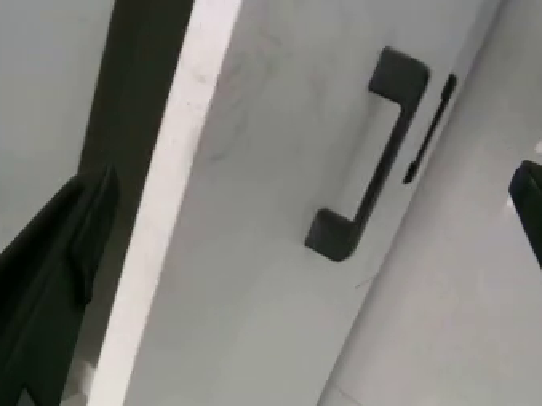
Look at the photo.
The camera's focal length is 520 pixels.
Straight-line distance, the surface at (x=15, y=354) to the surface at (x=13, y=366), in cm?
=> The surface at (x=15, y=354) and the surface at (x=13, y=366) sit about 0.2 centimeters from each other.
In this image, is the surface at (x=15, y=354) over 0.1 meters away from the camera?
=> no
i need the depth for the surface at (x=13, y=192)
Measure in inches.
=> Seen from the camera, the surface at (x=13, y=192) lies at a depth of 7.1 inches.
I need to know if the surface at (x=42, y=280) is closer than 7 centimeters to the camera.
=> no
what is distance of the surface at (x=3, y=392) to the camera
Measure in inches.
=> In camera coordinates, the surface at (x=3, y=392) has a depth of 2.9 inches.
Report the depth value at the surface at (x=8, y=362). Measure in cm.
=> The depth of the surface at (x=8, y=362) is 7.3 centimeters.
